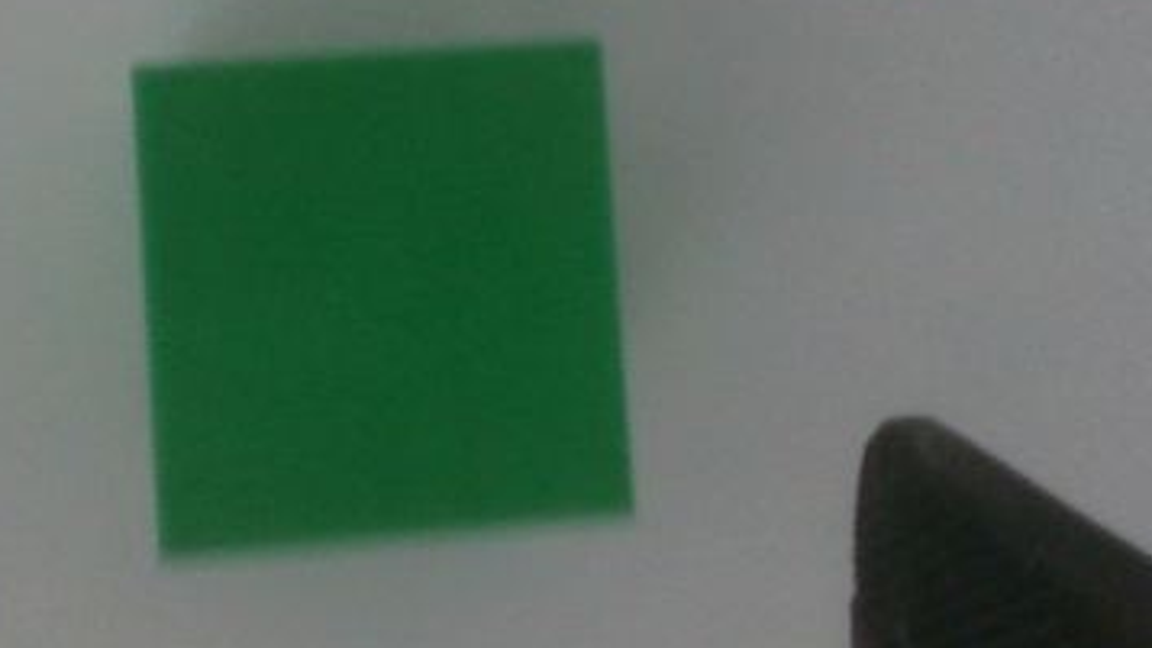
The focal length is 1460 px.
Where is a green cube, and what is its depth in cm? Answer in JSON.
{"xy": [379, 294], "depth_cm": 15.3}
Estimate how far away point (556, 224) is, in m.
0.175
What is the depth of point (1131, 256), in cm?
21.3
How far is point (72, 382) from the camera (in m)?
0.197
